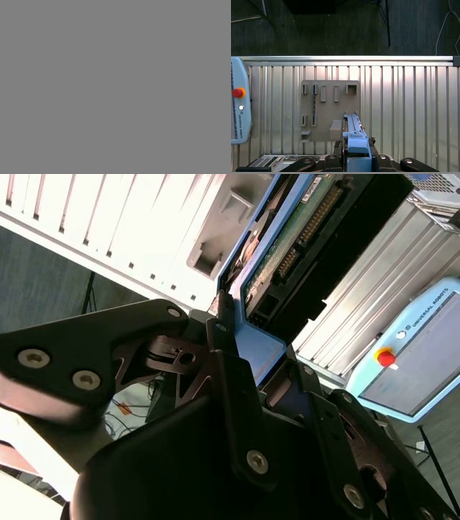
* **the spot at 442,488/the disk near 286,254 farther from lens:** spot at 442,488
* **which farther the spot at 88,361 or the spot at 237,276:** spot at 237,276
* **the spot at 442,298 distance from viewpoint (m):** 0.482
* **front-most of the spot at 65,422, the spot at 365,417:** spot at 65,422
* **the spot at 290,280 distance from lens (m):** 0.121
* **Distance (the spot at 365,417, the disk near 286,254) (m):** 0.074
* **line length the spot at 442,298 to the spot at 237,276 (m):** 0.468
